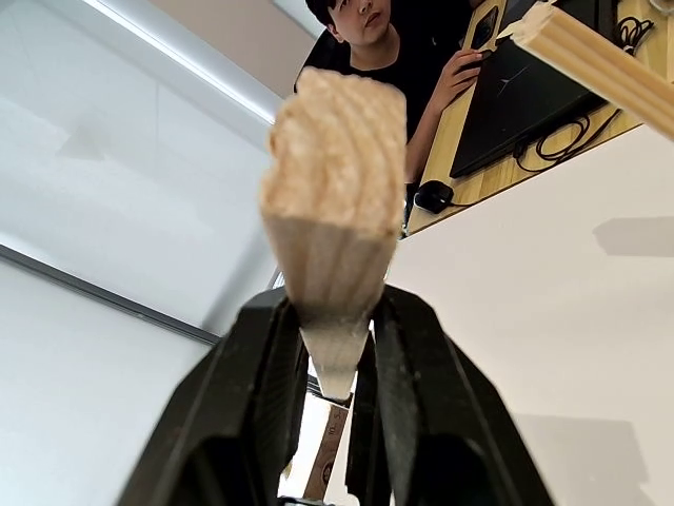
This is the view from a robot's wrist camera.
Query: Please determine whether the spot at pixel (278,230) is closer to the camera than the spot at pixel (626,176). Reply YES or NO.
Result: YES
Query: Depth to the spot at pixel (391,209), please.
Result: 6.2 cm
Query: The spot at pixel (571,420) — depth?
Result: 27.0 cm
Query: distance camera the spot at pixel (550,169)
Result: 42.6 cm
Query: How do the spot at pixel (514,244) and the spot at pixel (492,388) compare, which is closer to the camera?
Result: the spot at pixel (492,388)
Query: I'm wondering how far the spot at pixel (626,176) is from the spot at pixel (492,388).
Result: 40.3 cm
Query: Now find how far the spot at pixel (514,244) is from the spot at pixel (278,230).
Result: 42.8 cm
